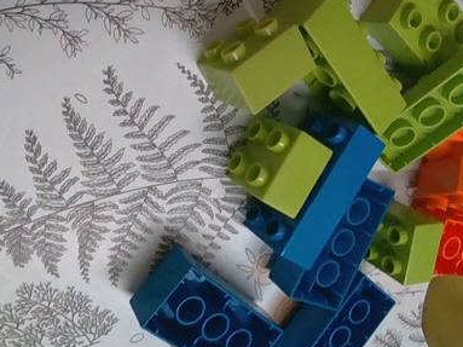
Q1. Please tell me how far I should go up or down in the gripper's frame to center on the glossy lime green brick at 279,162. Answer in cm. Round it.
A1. 2 cm down.

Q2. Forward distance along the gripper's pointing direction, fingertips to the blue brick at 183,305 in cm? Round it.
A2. 8 cm.

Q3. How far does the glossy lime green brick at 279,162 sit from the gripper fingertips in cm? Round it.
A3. 10 cm.

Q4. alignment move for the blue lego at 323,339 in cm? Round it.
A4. 6 cm right and 12 cm down.

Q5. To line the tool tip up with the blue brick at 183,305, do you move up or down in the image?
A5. Down.

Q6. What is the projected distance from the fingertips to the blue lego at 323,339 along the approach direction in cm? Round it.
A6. 9 cm.

